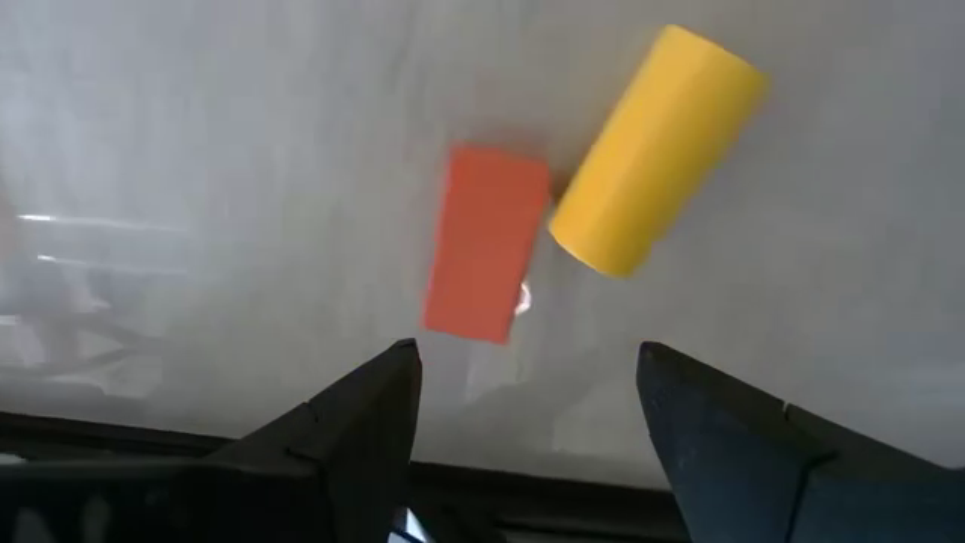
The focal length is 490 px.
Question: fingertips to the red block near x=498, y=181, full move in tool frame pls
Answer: Left: 0.3 inches / up: 1.3 inches / forward: 1.6 inches

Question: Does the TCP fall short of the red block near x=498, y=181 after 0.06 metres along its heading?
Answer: No

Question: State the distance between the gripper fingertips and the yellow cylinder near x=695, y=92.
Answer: 2.9 inches

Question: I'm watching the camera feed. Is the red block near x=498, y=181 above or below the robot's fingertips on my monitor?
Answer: Above

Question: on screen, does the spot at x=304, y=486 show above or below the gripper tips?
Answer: Below

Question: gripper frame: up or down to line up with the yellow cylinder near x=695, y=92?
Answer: Up

